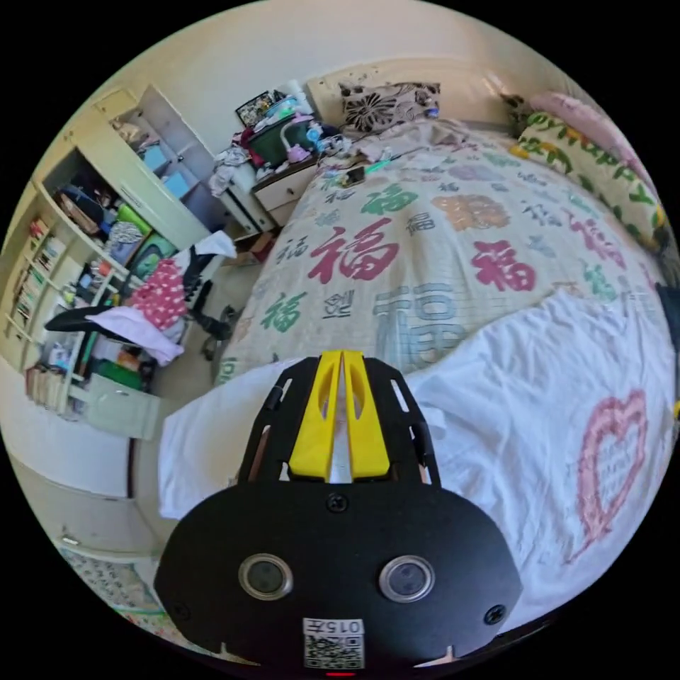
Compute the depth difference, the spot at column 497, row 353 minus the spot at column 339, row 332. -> -10.8 centimetres
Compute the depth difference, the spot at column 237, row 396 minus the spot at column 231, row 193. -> -91.9 centimetres
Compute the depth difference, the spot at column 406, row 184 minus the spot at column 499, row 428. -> 28.2 centimetres
